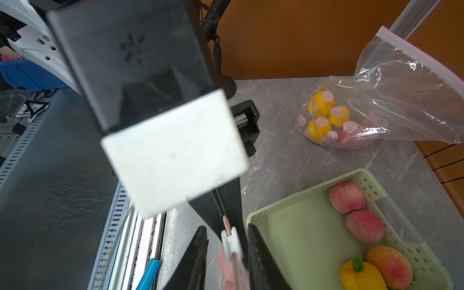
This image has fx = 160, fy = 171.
Input: How far must the end effector travel sideways and vertically to aim directly at the bag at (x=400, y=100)? Reply in plain English.
Output: For the TCP to aim directly at the bag, the required in-plane correction is 32.9 cm right and 1.5 cm up.
Input: how far do the fingers have to go forward to get to the yellow fruit at (x=360, y=276)
Reply in plain English.
Output: To be level with the yellow fruit at (x=360, y=276), the gripper must still advance 10.2 cm.
Input: Report the pale green basket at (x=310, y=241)'s offset above or below the gripper's aim line in the gripper's own frame. Reply in plain English.
Output: In the end effector frame, the vertical misalignment between the approach axis and the pale green basket is 26.3 cm down.
Input: Say the move that gets the fingers lined up with the yellow fruit at (x=360, y=276). Reply in plain English.
Output: To face the yellow fruit at (x=360, y=276) head-on, the hand should translate 24.1 cm right and 24.8 cm down.
Input: gripper pushed 60 cm where it points... still short of the bag?
Output: nope
Input: Compute the distance along the gripper's forward axis from the finger tips to the pale green basket. Reply in plain English.
Output: Measured along the approach axis, the fingertips are short of the pale green basket by 17.4 cm.
